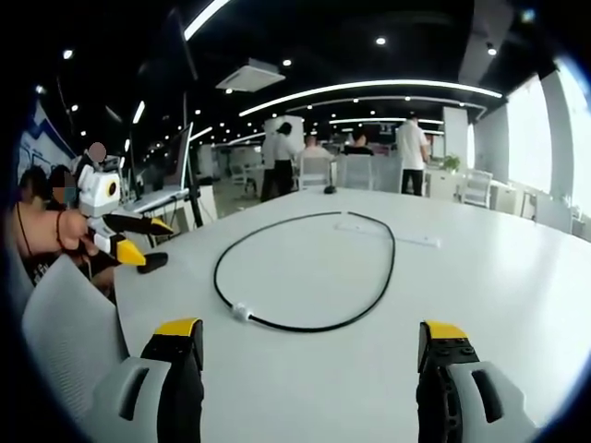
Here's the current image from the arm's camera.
| closest to lens, the point at (x=273, y=232) or the point at (x=455, y=121) | The point at (x=273, y=232) |
| straight-line distance the point at (x=379, y=193) to the point at (x=421, y=214) | 39.8 cm |
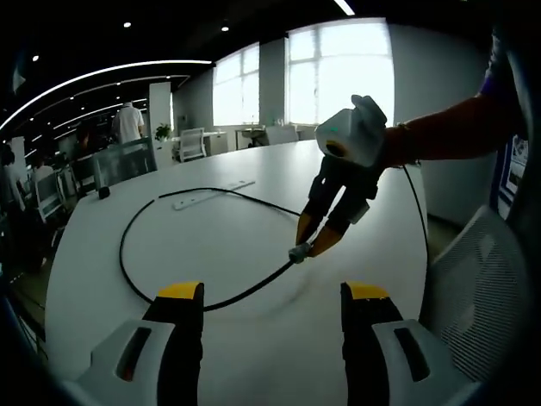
| closest to lens, the point at (x=210, y=251) or the point at (x=327, y=242) | The point at (x=327, y=242) |
| straight-line distance the point at (x=234, y=104) to the point at (x=249, y=95) | 62.5 cm |
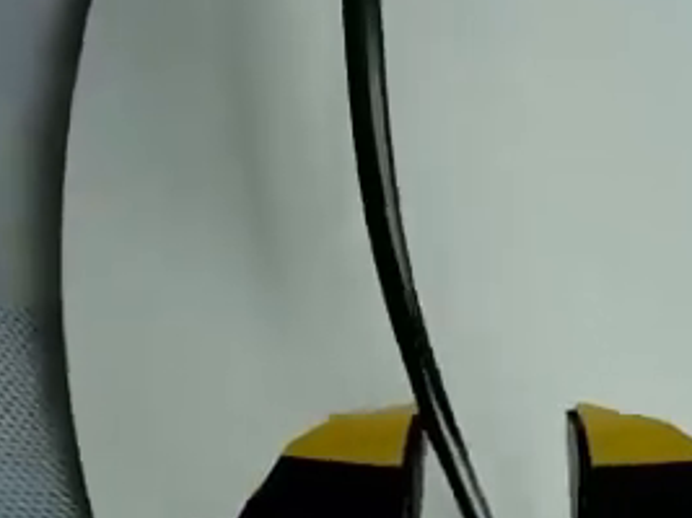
| closest to lens, the point at (x=465, y=301) or the point at (x=270, y=42) | The point at (x=465, y=301) |
| straight-line distance the point at (x=358, y=389) to the point at (x=138, y=172) | 11.5 cm |
